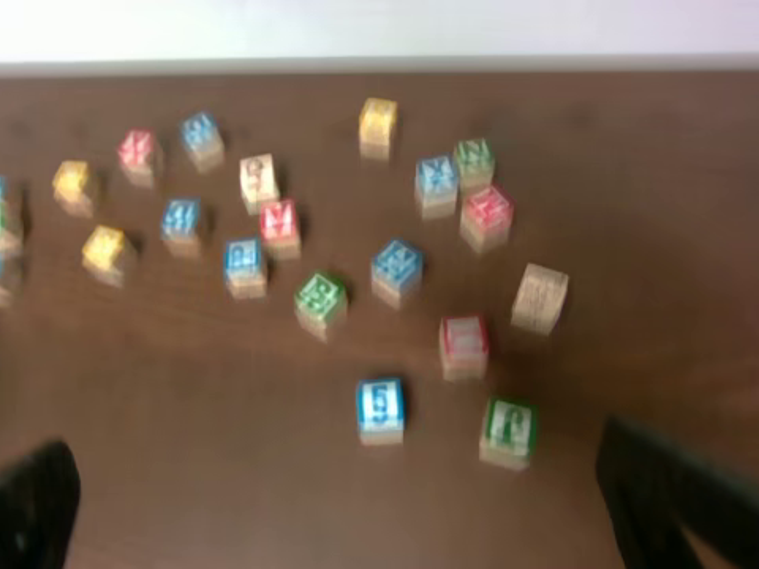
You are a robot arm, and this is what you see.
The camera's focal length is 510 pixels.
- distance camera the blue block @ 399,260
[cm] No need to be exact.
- 40 cm
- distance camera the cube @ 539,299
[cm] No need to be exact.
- 37 cm
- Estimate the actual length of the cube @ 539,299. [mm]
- 51 mm
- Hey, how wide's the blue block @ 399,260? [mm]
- 34 mm
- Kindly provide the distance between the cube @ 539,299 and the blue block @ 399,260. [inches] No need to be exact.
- 4 in
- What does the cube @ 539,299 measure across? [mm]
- 32 mm
